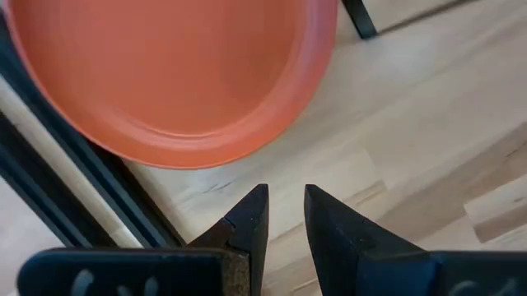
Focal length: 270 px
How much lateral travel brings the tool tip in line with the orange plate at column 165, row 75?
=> 8.1 cm to the left
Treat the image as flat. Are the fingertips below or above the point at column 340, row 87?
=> below
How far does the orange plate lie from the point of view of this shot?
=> 19.0 cm
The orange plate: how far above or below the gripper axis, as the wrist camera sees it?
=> 4.1 cm up
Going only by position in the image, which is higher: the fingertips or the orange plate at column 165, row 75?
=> the orange plate at column 165, row 75
